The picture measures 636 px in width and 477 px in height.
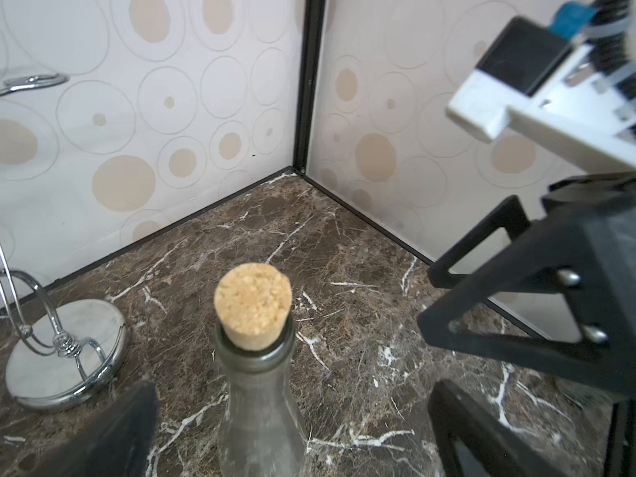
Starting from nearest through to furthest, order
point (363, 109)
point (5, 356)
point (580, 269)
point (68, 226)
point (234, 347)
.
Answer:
point (234, 347) → point (580, 269) → point (5, 356) → point (68, 226) → point (363, 109)

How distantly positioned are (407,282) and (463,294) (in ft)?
1.36

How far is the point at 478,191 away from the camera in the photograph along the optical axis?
0.52 meters

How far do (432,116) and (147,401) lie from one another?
22.14 inches

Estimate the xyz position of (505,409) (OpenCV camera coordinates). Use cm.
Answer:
(25.7, 22.1, 40.8)

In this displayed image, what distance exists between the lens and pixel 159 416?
33.1cm

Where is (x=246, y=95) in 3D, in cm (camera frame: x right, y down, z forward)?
(-14.9, -27.6, 55.7)

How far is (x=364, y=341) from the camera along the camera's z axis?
0.44 meters

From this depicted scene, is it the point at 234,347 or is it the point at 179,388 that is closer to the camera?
the point at 234,347

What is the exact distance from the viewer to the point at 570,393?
1.410 ft

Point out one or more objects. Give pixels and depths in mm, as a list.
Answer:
- cork [252,309]: 75 mm

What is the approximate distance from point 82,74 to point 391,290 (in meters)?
0.57

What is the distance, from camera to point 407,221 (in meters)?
0.65

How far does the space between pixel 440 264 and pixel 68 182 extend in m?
0.53

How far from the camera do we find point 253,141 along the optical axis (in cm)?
63.3

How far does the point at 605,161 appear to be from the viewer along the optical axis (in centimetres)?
13.4

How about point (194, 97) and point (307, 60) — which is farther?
point (307, 60)

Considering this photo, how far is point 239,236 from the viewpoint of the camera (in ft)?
1.80
